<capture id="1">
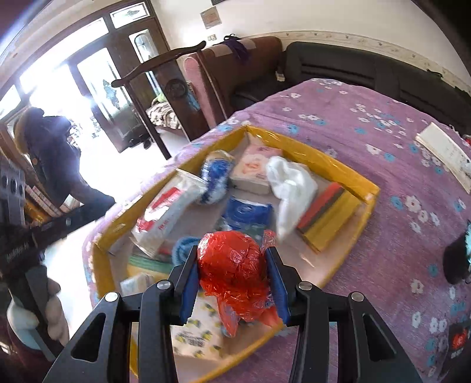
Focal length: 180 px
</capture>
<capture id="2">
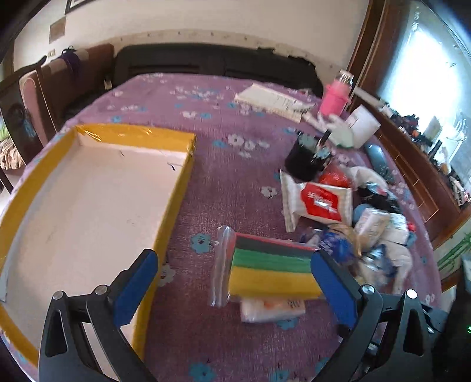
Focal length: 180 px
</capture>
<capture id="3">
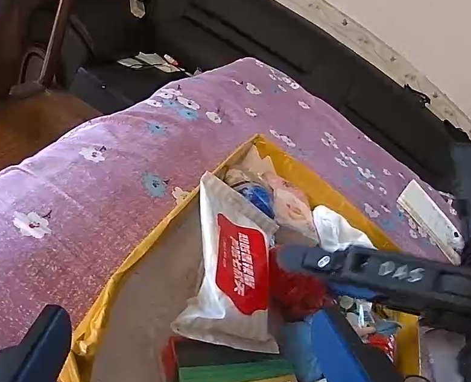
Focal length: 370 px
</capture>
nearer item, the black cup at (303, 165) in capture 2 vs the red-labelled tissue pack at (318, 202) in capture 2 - the red-labelled tissue pack
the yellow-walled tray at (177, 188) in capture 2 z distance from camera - 174 mm
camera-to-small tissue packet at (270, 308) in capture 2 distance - 124 mm
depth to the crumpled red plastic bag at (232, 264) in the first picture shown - 99 mm
